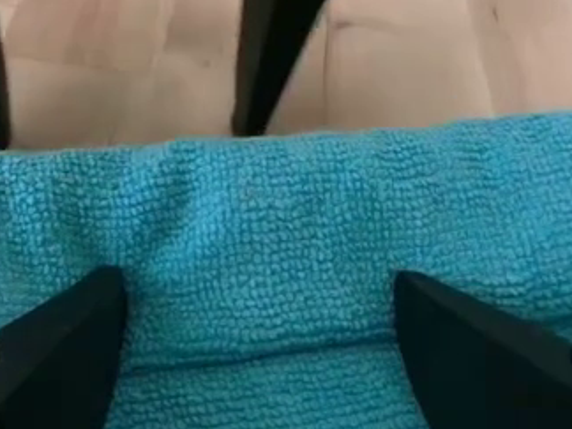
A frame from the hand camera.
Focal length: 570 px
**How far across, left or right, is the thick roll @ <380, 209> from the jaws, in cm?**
2.3 cm to the right

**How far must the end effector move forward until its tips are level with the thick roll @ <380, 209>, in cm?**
~0.6 cm

